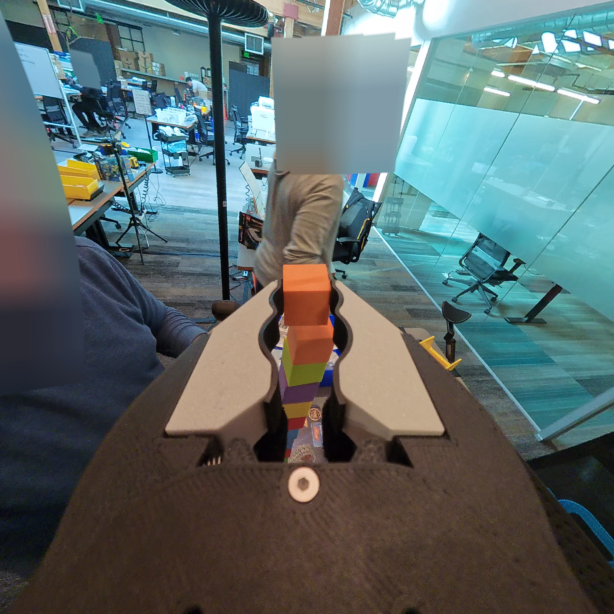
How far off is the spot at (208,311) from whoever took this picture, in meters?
2.382m
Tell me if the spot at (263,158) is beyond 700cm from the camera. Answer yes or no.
no
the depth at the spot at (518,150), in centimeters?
217.2cm
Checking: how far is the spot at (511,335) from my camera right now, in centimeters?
286.9cm
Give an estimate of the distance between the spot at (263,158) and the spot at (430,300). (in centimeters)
256.6cm
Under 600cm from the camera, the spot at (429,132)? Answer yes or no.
yes
